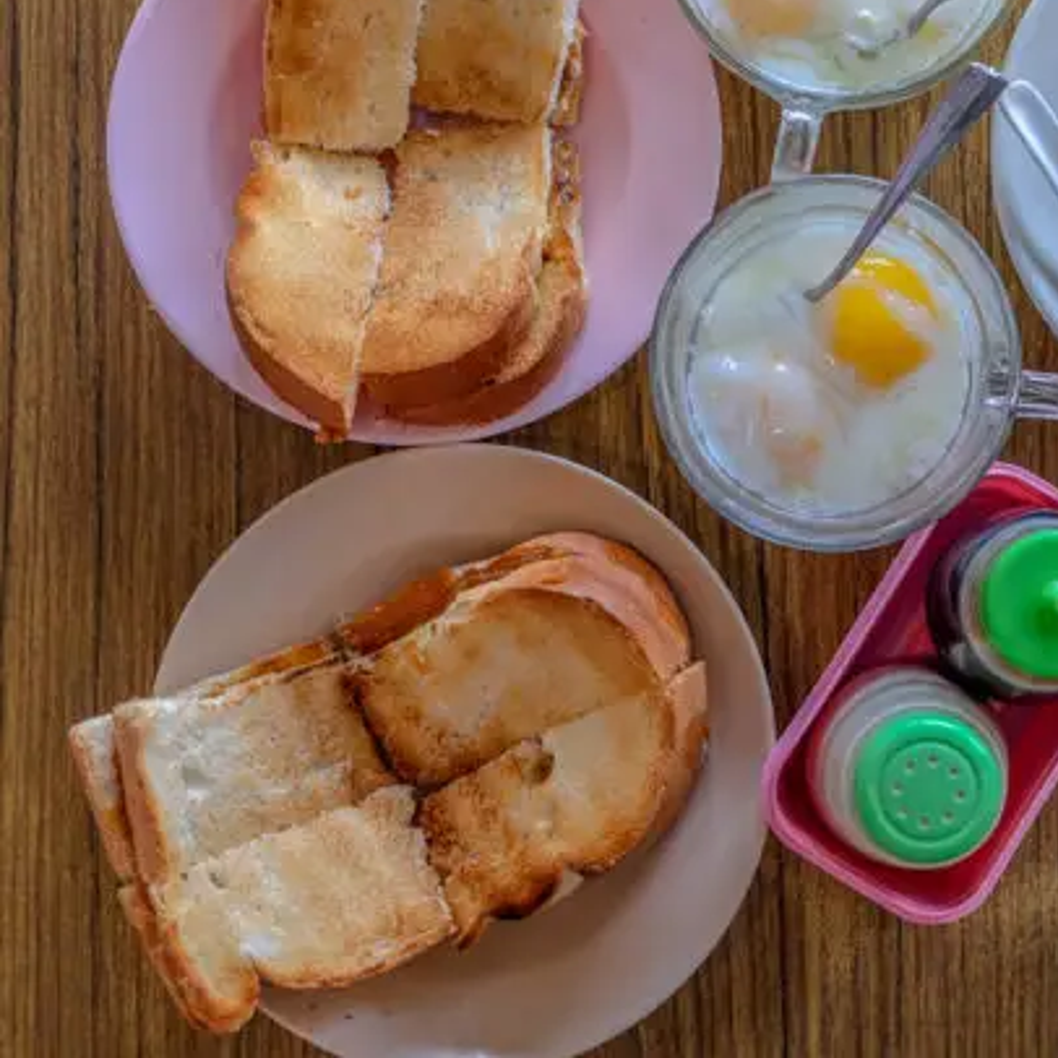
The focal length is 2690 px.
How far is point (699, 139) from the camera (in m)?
0.719
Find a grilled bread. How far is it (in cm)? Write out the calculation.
Position in the image: (452, 715)
Endpoints: (123, 897), (686, 647)
Size in pixels = √((686 - 123)² + (897 - 647)²) = 616 px
Real size ≈ 16.4 cm
Distance from the camera = focal length · real size / size in pixels = 2690 · 16.4 / 616 = 71.6 cm
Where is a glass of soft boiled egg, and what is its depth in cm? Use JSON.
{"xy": [843, 368], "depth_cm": 66.7}
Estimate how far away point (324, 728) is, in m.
0.722
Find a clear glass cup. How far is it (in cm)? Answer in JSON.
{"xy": [983, 350], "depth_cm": 67.2}
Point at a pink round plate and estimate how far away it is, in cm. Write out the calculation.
Position in the image: (222, 113)
Endpoints: (108, 134), (717, 165)
Size in pixels = √((717 - 108)² + (165 - 134)²) = 610 px
Real size ≈ 16.3 cm
Distance from the camera = focal length · real size / size in pixels = 2690 · 16.3 / 610 = 71.9 cm
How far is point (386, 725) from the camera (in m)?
0.724
